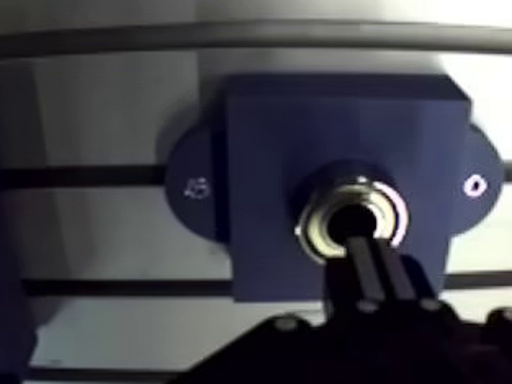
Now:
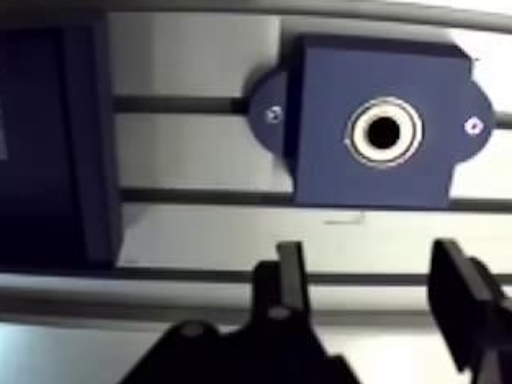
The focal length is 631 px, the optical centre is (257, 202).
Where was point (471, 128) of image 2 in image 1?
[472, 189]
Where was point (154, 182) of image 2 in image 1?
[64, 271]
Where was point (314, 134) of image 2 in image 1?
[253, 215]
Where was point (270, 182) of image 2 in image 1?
[209, 268]
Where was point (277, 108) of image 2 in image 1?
[202, 180]
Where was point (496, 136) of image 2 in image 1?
[506, 193]
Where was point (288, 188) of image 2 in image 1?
[228, 277]
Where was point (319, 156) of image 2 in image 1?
[262, 242]
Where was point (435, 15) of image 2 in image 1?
[418, 35]
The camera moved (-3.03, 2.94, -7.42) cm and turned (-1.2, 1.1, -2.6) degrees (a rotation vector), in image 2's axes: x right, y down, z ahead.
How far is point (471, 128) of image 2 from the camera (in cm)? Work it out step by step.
Match in image 1: (472, 189)
Lens distortion: too large to triangulate
Estimated depth ≈ 28.9 cm
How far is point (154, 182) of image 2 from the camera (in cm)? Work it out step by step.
Match in image 1: (64, 271)
Lens distortion: too large to triangulate
Estimated depth ≈ 31.4 cm
